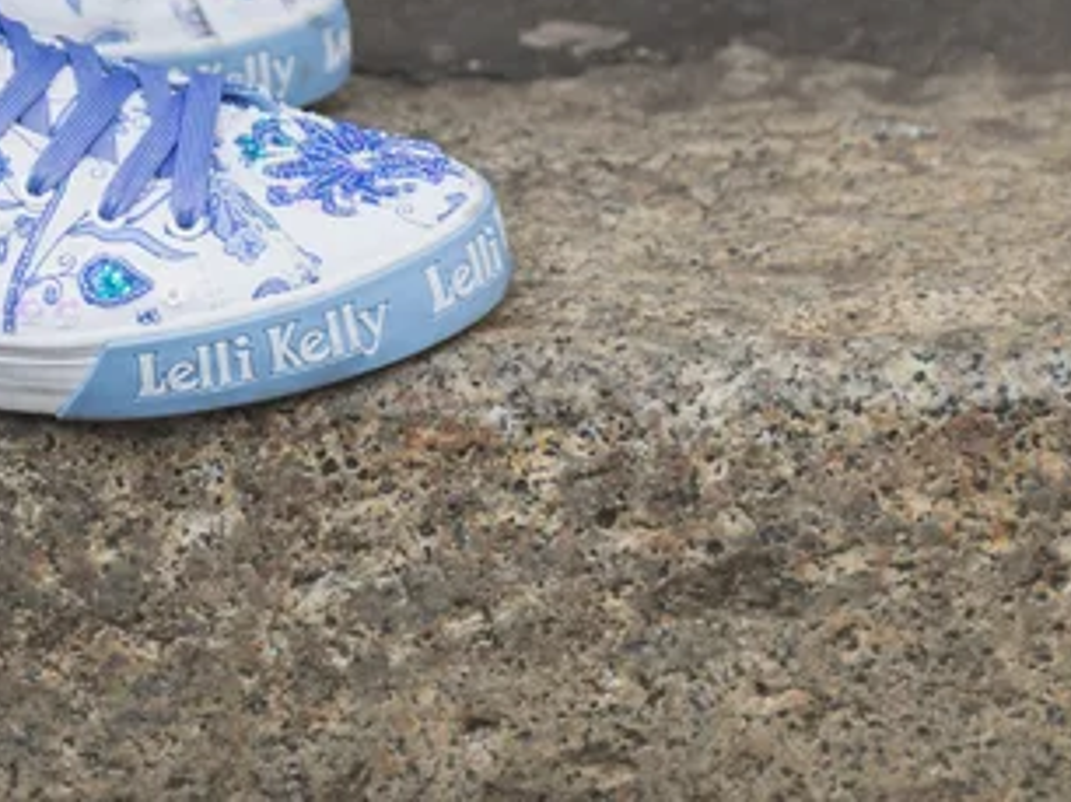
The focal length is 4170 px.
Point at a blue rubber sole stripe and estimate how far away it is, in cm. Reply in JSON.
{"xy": [306, 334], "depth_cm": 105.9}
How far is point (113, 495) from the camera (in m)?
1.091
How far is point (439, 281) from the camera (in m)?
1.073
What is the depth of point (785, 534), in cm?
108.8
